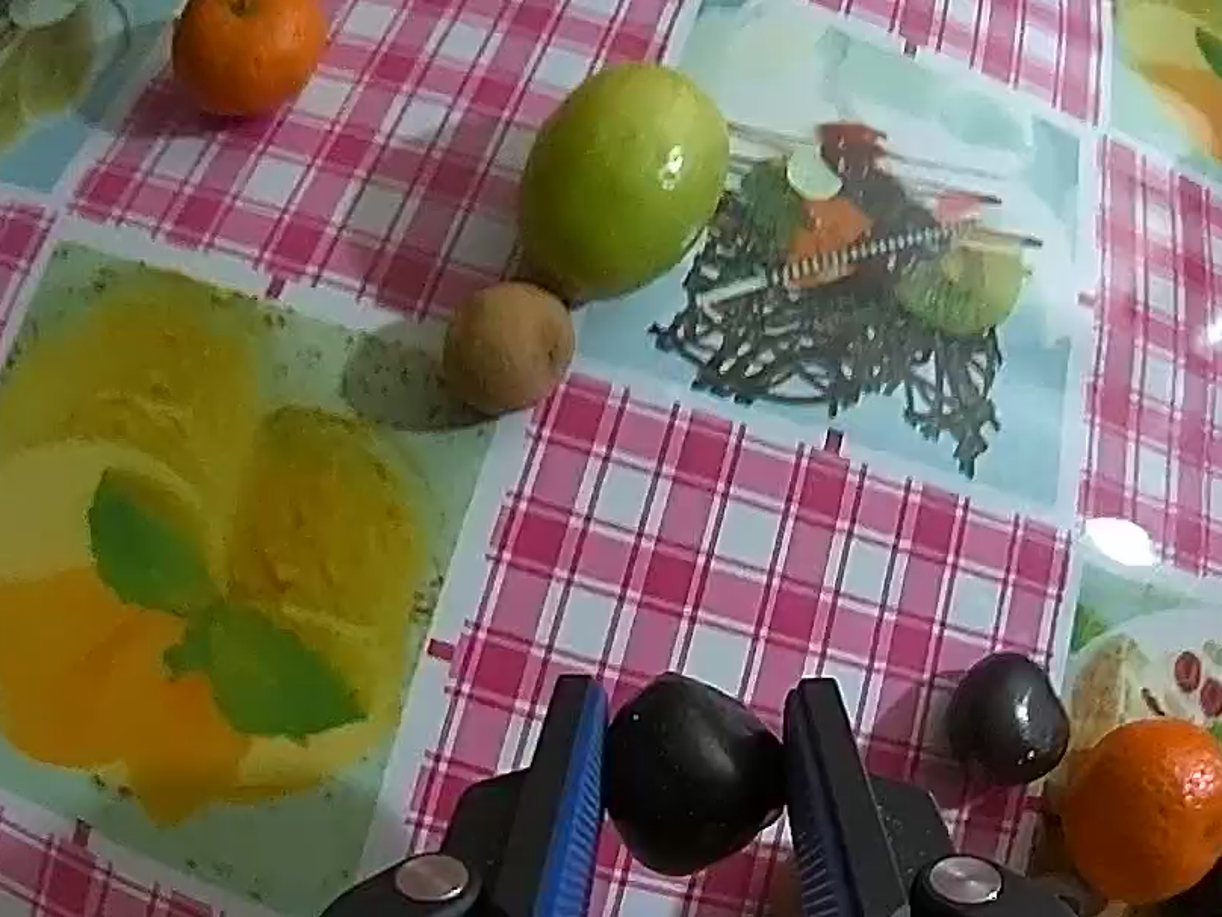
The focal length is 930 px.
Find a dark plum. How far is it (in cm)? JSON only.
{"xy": [684, 795], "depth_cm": 10.9}
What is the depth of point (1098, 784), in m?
0.164
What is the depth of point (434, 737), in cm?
16.3
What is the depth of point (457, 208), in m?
0.195
